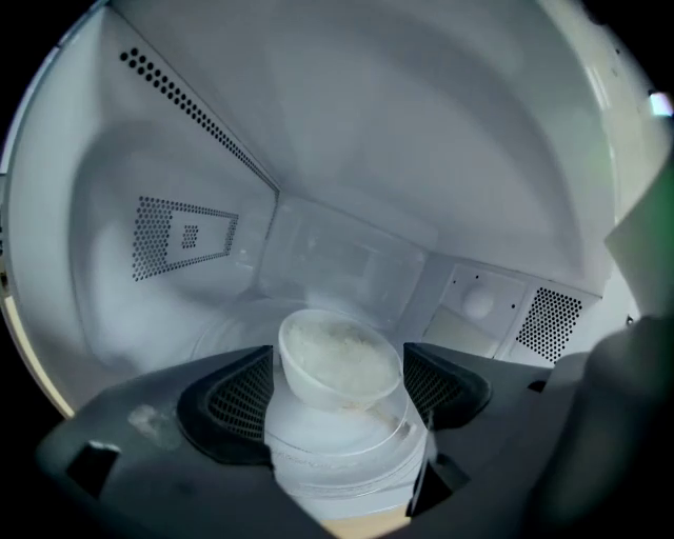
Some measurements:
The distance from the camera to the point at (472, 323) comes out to 16 centimetres.
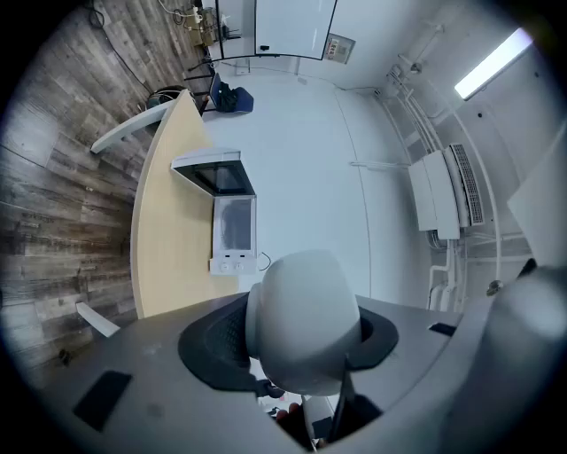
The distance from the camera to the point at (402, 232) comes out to 135 centimetres.
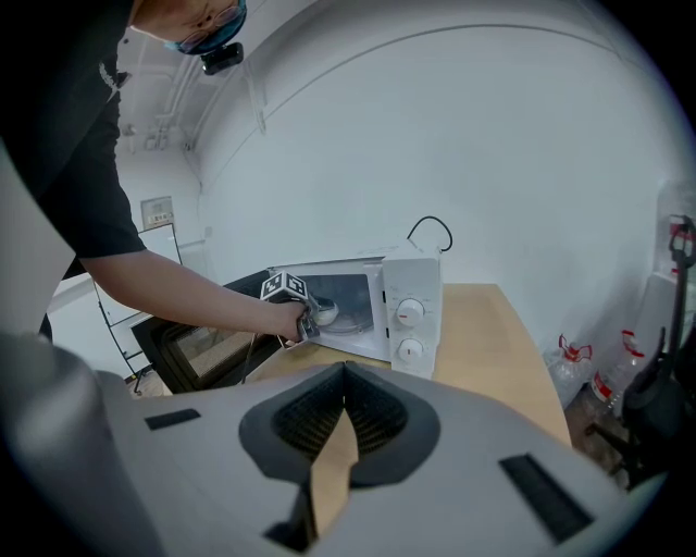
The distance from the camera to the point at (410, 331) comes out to 23 centimetres.
